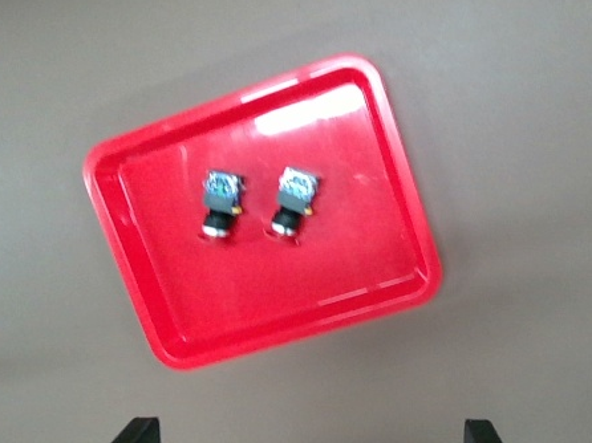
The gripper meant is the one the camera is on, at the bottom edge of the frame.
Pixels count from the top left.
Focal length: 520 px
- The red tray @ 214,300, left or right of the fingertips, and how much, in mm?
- It's 141 mm left.
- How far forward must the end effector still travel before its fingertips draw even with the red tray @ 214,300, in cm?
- Looks like 41.9 cm.
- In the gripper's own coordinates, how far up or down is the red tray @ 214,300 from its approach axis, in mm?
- Shift 47 mm down.
